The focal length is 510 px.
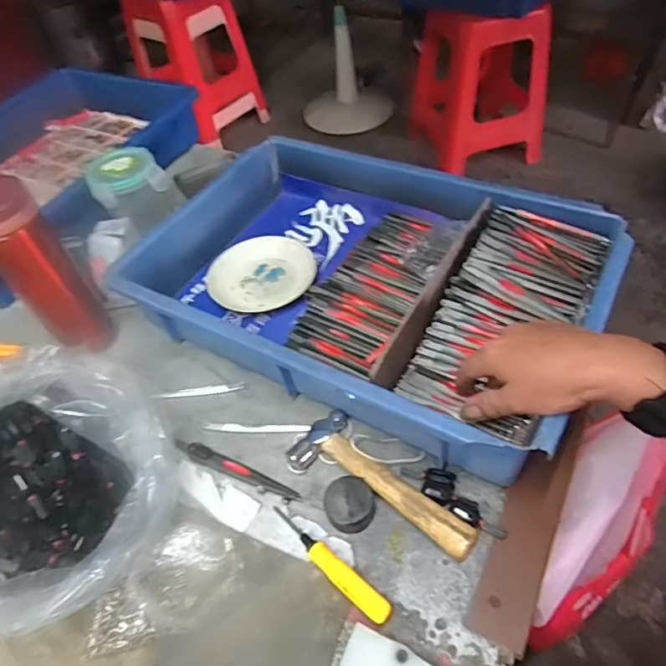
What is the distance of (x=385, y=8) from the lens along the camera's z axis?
1.98 meters

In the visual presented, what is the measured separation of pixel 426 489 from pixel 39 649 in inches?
11.86

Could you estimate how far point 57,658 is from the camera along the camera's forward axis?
36.0 centimetres

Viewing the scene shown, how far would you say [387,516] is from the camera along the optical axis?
397 millimetres

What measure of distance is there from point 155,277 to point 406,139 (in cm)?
171.6

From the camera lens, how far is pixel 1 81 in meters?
2.22

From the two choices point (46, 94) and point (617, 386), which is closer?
point (617, 386)

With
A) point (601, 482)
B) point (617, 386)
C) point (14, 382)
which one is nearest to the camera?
point (617, 386)

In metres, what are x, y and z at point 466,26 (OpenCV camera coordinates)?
(0.402, -0.923, 1.546)

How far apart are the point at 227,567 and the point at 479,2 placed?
1.72 m

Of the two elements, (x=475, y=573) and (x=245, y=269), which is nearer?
(x=475, y=573)

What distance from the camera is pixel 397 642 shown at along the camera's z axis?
0.34m

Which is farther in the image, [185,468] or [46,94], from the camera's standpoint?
[46,94]

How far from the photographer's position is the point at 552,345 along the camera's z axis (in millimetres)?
345

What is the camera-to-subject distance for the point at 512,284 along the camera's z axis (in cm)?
46.8

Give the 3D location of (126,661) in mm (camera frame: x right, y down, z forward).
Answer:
(-142, 225, 353)

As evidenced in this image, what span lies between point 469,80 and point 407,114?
1.533 feet

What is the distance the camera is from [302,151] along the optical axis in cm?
64.3

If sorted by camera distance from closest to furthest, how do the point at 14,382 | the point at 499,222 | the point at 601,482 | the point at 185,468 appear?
the point at 14,382
the point at 185,468
the point at 499,222
the point at 601,482

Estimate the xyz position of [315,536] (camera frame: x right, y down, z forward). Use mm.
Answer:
(-13, 155, 390)

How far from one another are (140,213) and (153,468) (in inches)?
12.36

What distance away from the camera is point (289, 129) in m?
2.22

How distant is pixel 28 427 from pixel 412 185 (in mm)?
457
